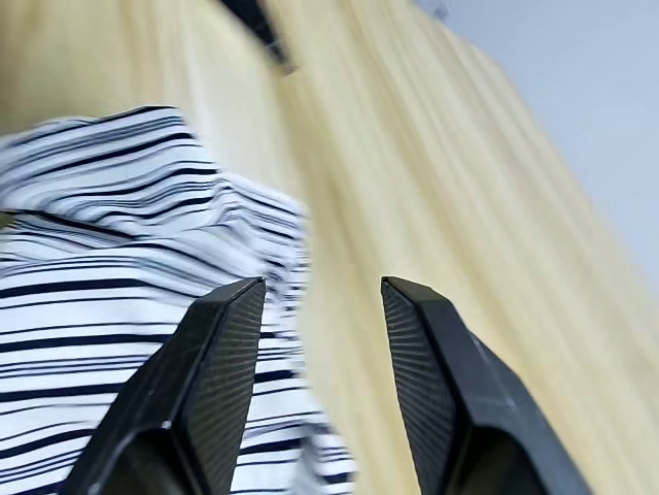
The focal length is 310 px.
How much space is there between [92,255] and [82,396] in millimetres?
66

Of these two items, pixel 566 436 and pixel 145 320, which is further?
pixel 566 436

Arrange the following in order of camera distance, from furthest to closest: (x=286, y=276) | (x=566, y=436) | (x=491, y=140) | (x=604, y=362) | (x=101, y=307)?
(x=491, y=140)
(x=604, y=362)
(x=566, y=436)
(x=286, y=276)
(x=101, y=307)

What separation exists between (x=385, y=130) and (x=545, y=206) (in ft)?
1.156

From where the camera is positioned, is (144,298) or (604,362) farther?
(604,362)

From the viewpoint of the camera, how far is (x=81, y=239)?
0.157 metres

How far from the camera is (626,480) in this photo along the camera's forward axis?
12.05 inches

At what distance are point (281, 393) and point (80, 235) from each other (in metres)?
0.133

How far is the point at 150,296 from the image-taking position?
15.7 centimetres

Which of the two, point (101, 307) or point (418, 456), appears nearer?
point (418, 456)

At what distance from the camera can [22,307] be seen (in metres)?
0.132

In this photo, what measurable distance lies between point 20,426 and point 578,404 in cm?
43.9

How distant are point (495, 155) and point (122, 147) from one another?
554 mm

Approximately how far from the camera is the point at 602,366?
388 mm

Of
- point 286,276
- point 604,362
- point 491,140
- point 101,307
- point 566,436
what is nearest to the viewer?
point 101,307

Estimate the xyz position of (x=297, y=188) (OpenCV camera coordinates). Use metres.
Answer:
(-0.026, -0.066, 0.266)

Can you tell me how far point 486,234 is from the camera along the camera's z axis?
0.394 meters

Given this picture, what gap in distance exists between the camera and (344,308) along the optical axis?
0.763ft

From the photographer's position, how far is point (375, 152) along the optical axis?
353 mm

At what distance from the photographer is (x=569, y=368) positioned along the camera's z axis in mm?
347

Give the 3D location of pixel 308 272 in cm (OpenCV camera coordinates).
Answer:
(-1.4, 0.5, 22.9)

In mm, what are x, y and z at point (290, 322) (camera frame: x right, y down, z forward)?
(-24, 36, 201)

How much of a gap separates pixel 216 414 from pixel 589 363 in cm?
46.6
